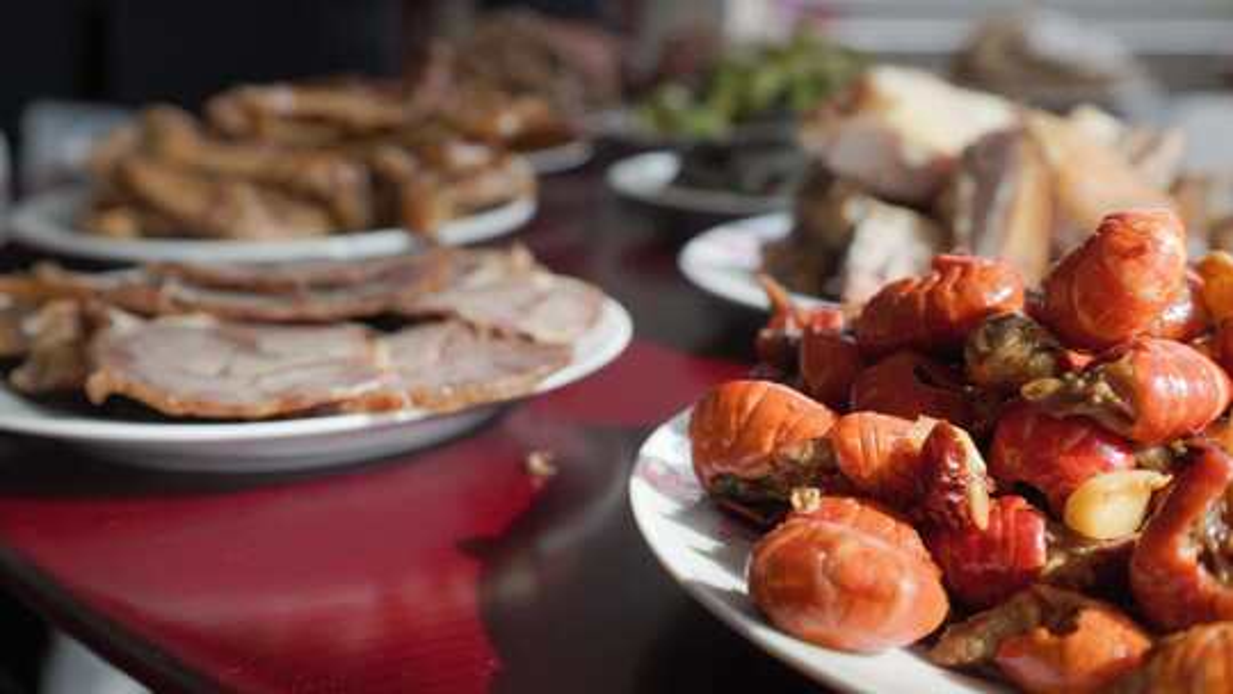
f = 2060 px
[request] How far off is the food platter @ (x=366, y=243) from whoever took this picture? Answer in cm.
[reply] 95.3
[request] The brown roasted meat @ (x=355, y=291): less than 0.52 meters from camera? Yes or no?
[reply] no
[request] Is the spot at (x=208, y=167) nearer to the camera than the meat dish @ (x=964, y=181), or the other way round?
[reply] meat dish @ (x=964, y=181)
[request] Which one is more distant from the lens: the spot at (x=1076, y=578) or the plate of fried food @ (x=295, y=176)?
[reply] plate of fried food @ (x=295, y=176)
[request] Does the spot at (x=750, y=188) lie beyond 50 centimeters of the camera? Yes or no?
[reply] yes
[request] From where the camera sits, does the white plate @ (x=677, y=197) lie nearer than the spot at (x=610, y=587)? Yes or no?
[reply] no
